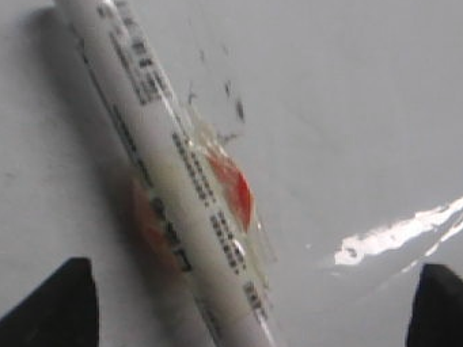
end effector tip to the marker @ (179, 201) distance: 44 mm
